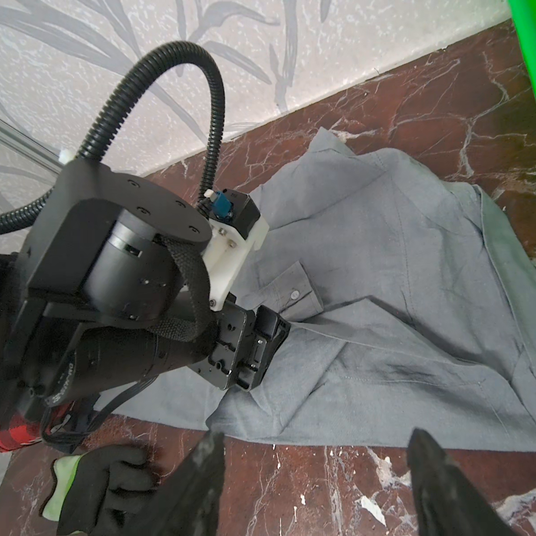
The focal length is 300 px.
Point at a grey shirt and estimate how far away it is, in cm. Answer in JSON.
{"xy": [429, 278], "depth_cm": 31.3}
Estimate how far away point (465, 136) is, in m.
0.381
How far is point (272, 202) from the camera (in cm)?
46.0
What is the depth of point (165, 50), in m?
0.161
